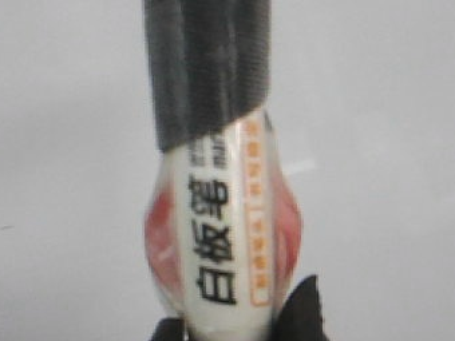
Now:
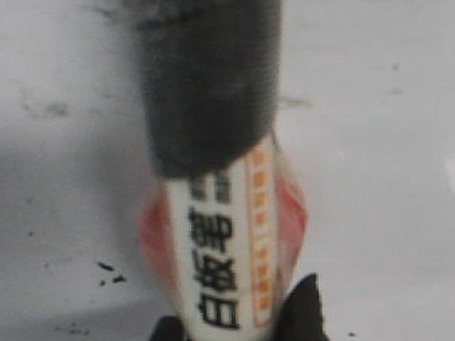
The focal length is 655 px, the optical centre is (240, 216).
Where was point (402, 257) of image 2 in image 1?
out of view
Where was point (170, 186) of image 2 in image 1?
moved
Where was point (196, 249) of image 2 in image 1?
moved
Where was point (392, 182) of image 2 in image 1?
out of view
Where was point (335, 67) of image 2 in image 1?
out of view
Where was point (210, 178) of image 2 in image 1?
moved
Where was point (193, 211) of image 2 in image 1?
moved
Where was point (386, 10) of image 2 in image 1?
out of view
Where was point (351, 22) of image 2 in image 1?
out of view
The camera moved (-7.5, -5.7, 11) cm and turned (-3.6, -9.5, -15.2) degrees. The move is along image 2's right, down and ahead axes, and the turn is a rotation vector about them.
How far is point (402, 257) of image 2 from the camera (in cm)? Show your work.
Match in image 1: out of view, so can't triangulate
Depth by eye: about 13.2 cm
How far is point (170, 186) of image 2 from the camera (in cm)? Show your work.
Match in image 1: it moved, so can't triangulate
Depth by eye: about 9.3 cm
